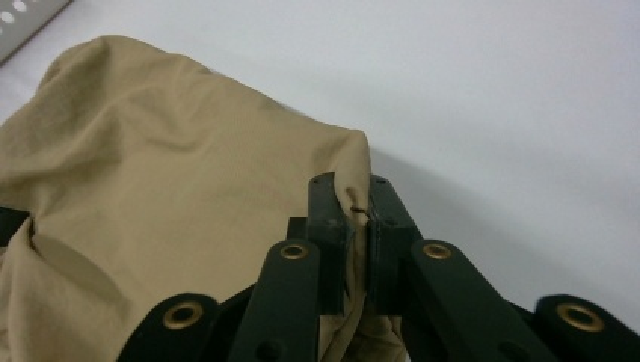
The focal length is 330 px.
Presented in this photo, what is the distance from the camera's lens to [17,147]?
22.0 cm

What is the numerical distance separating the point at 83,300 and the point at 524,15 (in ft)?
0.988

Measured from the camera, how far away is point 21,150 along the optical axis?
22.0 centimetres

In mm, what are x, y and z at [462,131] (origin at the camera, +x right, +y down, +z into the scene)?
(77, -26, 176)

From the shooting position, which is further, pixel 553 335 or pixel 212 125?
pixel 212 125

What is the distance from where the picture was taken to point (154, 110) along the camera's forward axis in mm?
209

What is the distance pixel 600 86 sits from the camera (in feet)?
0.552

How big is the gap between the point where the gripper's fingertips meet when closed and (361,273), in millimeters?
33

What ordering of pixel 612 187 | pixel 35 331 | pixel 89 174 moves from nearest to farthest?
pixel 612 187
pixel 35 331
pixel 89 174

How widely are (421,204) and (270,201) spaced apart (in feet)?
0.249

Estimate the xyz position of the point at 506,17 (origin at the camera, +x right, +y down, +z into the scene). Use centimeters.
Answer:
(11.4, -9.9, 19.8)

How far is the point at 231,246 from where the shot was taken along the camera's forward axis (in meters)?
0.164

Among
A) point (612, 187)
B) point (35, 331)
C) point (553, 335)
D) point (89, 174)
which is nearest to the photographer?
point (553, 335)

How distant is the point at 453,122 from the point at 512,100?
33 millimetres

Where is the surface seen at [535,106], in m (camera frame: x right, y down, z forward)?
(0.114, -0.039, 0.172)

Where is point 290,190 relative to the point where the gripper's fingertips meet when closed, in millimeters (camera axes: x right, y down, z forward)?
(-23, -1, 50)

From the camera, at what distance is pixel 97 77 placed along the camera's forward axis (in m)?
0.229

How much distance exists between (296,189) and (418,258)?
9.8 cm

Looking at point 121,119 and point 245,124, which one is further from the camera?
point 121,119

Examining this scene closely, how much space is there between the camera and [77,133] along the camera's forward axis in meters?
0.220

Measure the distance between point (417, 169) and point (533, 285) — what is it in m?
0.073

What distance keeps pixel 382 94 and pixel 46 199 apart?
0.223 metres

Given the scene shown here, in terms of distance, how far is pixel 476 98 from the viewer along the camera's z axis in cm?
18.1

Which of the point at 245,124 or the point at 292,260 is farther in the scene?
the point at 245,124

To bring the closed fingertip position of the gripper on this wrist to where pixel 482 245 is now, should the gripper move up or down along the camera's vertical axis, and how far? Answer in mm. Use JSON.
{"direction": "down", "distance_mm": 24}

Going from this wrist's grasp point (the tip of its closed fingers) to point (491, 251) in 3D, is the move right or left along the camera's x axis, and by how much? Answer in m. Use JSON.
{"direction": "right", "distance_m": 0.070}

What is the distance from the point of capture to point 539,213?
0.151 metres
